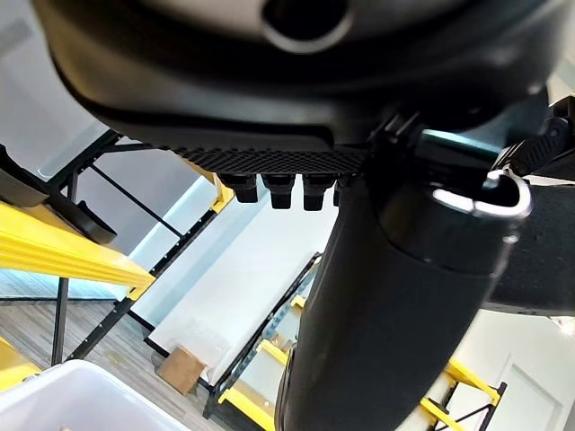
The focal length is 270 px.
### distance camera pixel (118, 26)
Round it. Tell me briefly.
From the viewpoint of this photo, pixel (118, 26) is 4 cm away.

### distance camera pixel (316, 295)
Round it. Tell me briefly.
From the viewpoint of this photo, pixel (316, 295) is 7 cm away.

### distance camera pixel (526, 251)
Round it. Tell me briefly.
From the viewpoint of this photo, pixel (526, 251) is 11 cm away.

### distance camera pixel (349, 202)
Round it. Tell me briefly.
From the viewpoint of this photo, pixel (349, 202) is 6 cm away.

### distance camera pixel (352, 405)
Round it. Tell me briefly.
From the viewpoint of this photo, pixel (352, 405) is 7 cm away.

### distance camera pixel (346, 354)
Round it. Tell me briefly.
From the viewpoint of this photo, pixel (346, 354) is 7 cm away.

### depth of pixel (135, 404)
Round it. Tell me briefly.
In this image, the depth of pixel (135, 404) is roughly 42 cm.

